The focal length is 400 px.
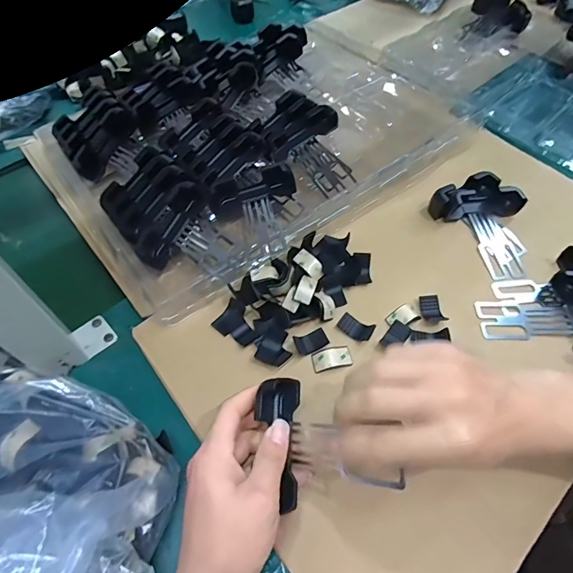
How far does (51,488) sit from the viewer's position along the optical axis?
0.856 feet

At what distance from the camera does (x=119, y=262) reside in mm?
452

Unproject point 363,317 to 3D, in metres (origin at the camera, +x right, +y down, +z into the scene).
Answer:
(0.081, 0.032, 0.421)

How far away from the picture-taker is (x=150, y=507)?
29.4cm

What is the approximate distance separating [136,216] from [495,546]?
0.460 metres

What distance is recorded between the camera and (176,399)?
14.85 inches

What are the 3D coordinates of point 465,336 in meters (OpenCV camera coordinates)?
(0.182, 0.051, 0.403)

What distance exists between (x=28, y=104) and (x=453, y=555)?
76.2 centimetres

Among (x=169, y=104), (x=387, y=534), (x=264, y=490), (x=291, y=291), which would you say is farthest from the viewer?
(x=169, y=104)

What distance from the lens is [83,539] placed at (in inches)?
9.17

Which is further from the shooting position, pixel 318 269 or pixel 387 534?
pixel 318 269

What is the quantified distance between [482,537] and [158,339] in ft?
1.102

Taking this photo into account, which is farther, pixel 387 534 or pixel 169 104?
pixel 169 104

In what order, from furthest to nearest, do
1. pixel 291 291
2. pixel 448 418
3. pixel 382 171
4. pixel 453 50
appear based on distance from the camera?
1. pixel 453 50
2. pixel 382 171
3. pixel 291 291
4. pixel 448 418

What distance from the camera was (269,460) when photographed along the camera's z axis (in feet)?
0.963

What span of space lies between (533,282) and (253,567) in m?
0.407

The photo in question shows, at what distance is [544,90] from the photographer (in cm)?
68.8

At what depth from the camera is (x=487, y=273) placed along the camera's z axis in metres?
0.463

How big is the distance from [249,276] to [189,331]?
0.274ft

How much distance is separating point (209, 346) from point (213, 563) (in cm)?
19.5

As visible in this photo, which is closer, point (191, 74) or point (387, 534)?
point (387, 534)

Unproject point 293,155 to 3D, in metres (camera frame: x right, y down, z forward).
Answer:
(0.009, -0.170, 0.516)

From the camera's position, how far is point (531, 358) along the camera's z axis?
1.319 feet
